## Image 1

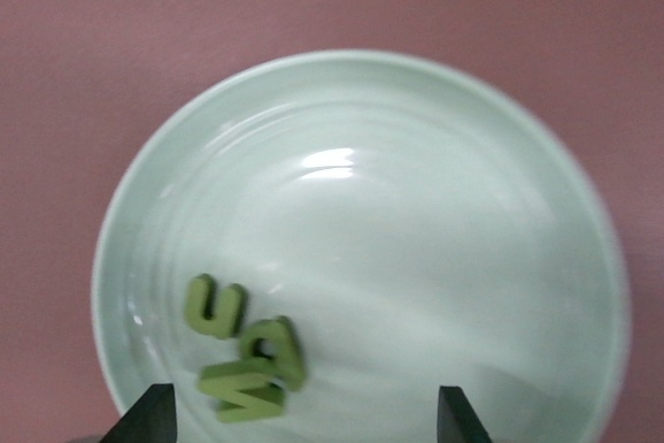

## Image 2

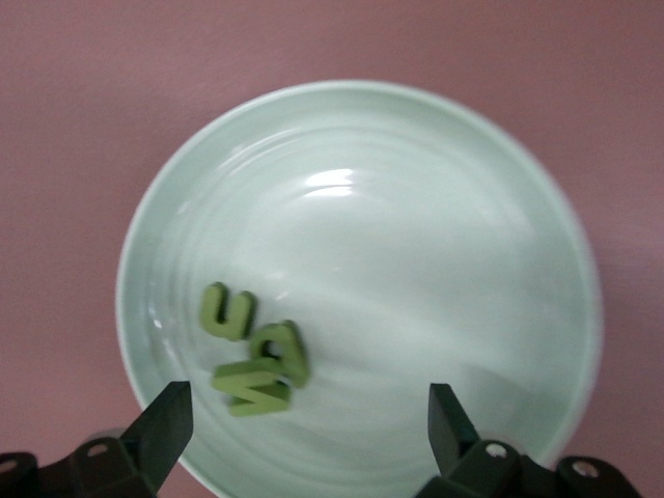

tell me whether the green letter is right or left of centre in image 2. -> left
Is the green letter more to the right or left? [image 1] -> left
